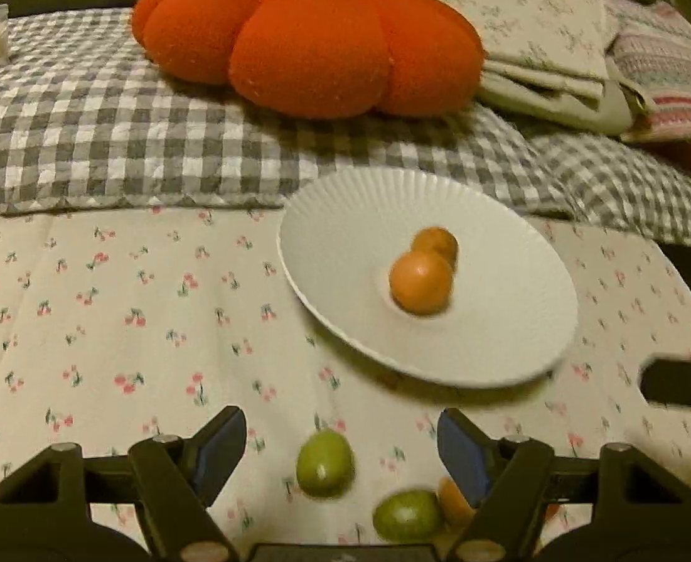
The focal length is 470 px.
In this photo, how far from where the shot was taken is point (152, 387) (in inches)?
9.42

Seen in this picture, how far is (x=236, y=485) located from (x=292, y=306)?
5.00 inches

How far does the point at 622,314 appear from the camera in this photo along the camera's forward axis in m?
0.369

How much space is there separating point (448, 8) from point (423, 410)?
0.424 meters

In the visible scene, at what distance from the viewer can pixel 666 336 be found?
35.6cm

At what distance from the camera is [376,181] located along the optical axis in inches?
14.77

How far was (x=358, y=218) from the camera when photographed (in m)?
0.356

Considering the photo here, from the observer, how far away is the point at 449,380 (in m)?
0.233

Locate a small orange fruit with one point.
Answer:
(454, 503)

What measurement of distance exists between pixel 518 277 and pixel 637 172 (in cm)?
33.8

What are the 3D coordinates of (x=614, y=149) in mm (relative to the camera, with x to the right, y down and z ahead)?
(363, -183, 541)

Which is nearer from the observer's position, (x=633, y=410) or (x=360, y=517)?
(x=360, y=517)

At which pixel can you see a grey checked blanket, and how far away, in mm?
[66, 136], 319 mm

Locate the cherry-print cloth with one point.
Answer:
(35, 337)

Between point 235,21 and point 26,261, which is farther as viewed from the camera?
point 235,21

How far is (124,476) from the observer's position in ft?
0.279

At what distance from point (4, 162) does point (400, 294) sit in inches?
13.01

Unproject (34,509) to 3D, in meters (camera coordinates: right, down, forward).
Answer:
(-0.053, 0.038, 0.059)

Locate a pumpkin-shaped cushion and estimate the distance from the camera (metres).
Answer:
(308,42), 0.322 metres

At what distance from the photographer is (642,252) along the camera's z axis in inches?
17.00

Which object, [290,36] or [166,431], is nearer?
[166,431]
